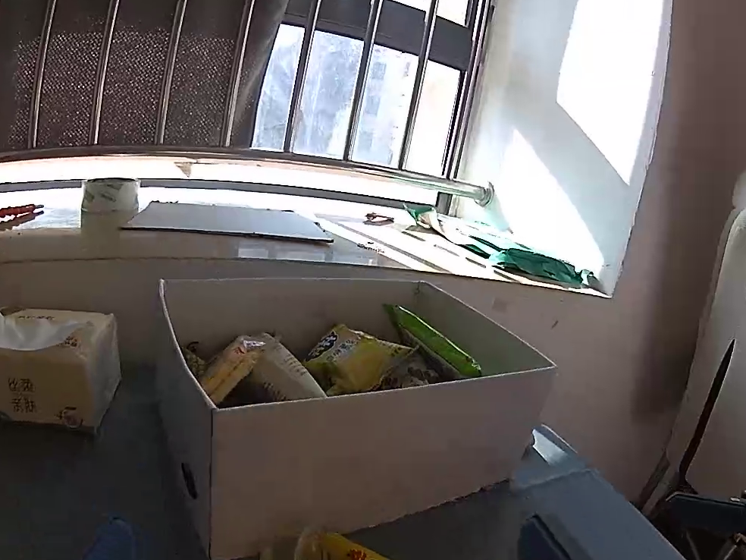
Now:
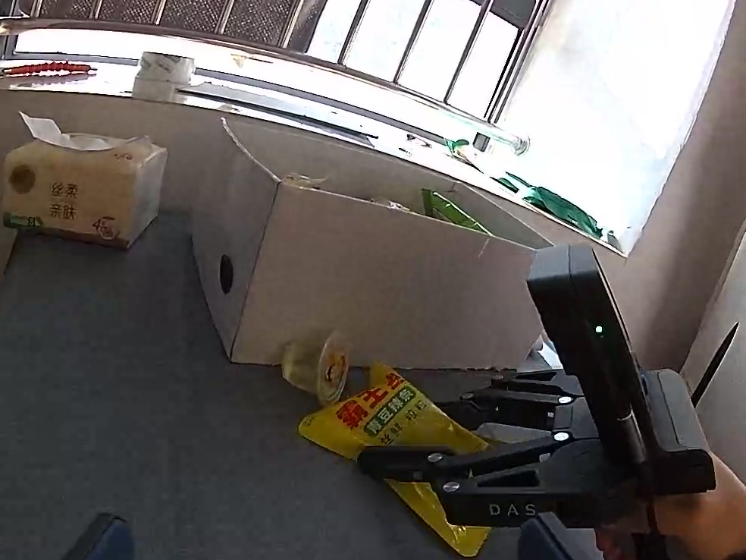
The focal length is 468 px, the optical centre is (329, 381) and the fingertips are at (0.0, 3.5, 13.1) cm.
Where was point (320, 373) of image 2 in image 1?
out of view
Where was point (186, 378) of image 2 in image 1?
out of view
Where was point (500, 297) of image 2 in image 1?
[478, 424]
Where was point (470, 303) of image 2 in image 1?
[445, 446]
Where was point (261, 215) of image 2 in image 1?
[206, 440]
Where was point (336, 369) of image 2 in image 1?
out of view
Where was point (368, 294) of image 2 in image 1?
[334, 478]
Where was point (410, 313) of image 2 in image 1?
[383, 476]
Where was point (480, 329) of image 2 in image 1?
[463, 457]
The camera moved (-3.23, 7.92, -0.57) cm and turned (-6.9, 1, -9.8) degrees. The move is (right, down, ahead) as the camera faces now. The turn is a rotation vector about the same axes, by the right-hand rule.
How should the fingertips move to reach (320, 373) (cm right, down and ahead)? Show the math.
In image 1: out of view, so can't triangulate
Estimated depth ≈ 27.1 cm
Right of the camera = (x − centre x) × depth ÷ focal length = (320 − 329) × 27.1 ÷ 468 = -0.5 cm
Down from the camera = (y − centre y) × depth ÷ focal length = (373 − 381) × 27.1 ÷ 468 = -0.5 cm
From the fingertips = (right, down, depth) − fingertips = (-0.5, -0.5, 27.1) − (0.0, 3.5, 13.1) = (-0.5, -4.0, 14.0) cm
Would the fingertips close on that exact spot? no
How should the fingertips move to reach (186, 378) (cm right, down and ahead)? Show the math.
In image 1: out of view, so can't triangulate
Estimated depth ≈ 26.5 cm
Right of the camera ≈ -8.4 cm
Down from the camera ≈ -0.2 cm
From the fingertips = (right, down, depth) − fingertips = (-8.4, -0.2, 26.5) − (0.0, 3.5, 13.1) = (-8.4, -3.7, 13.4) cm
Would the fingertips close on that exact spot? no
